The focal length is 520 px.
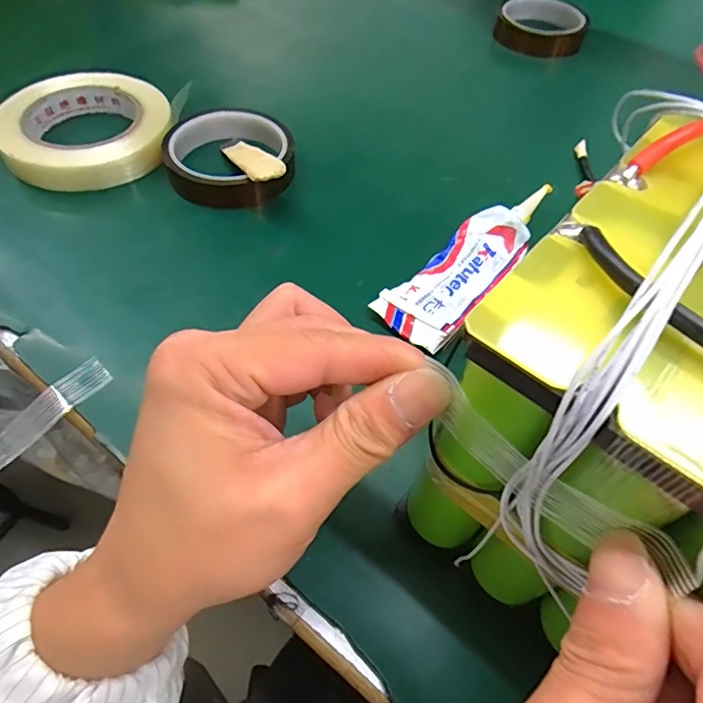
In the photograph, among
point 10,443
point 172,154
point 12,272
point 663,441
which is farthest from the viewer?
point 172,154

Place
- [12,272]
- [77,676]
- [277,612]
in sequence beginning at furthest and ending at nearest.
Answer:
[12,272] → [277,612] → [77,676]

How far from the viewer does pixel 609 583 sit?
5.05 inches

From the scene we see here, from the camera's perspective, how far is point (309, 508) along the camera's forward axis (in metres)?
0.147

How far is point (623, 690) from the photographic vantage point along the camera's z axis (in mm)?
115

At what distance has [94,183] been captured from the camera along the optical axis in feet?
1.203

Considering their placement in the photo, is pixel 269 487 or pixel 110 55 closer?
pixel 269 487

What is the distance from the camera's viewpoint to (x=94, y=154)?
14.16 inches

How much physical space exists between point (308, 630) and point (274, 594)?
0.067 feet

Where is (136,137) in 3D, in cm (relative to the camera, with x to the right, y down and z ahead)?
(-15.5, -15.4, 37.4)

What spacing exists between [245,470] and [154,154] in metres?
0.313

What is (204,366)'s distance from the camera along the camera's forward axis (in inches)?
5.92

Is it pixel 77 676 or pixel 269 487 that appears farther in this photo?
pixel 77 676

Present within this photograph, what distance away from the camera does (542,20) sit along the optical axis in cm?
53.5

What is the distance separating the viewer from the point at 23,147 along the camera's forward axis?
361 mm

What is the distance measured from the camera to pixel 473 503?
0.175m

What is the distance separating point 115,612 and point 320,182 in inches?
11.93

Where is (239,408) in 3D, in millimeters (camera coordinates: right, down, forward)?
(-33, 17, 153)

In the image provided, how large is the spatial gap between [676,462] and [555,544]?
62 mm

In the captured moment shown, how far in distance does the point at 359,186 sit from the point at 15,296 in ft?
0.759

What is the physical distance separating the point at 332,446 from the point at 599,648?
3.25 inches

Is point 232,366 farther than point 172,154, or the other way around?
point 172,154

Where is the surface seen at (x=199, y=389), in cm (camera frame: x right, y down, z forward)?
(-4.4, 1.1, 14.8)
